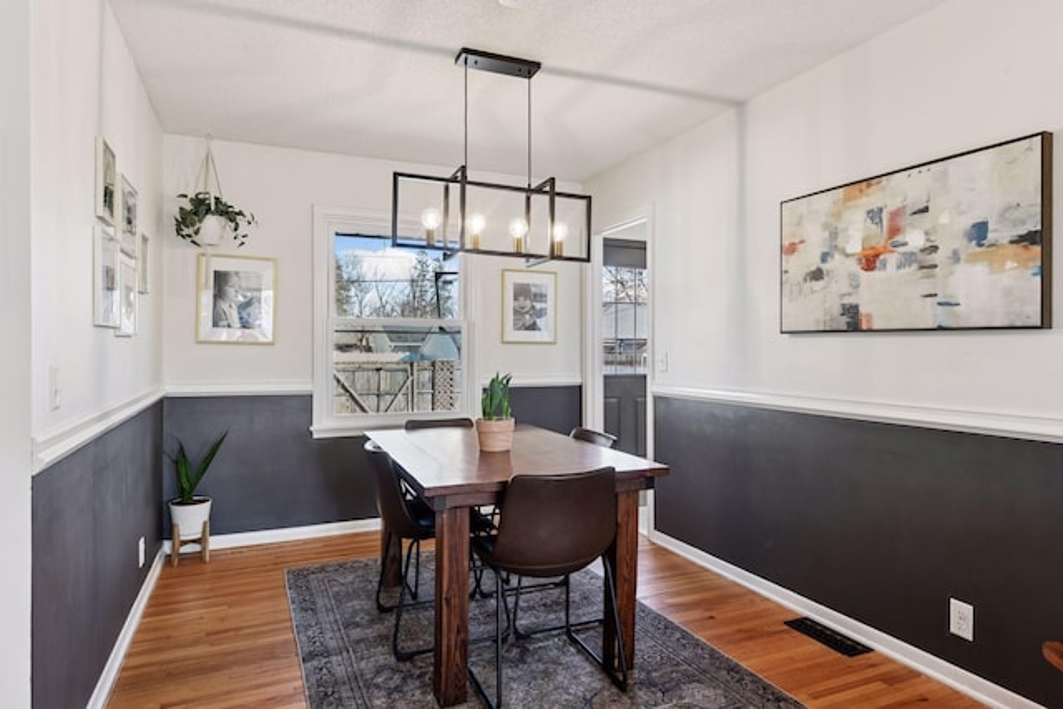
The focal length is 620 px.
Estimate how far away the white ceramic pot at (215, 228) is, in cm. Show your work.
Edge pixels: (197, 234), (233, 234)
Real span ≈ 20.7 cm
Span in pixels = 233 - 197 = 36 px
Distance = focal length * real span / span in pixels = 620 * 20.7 / 36 = 356.5 cm
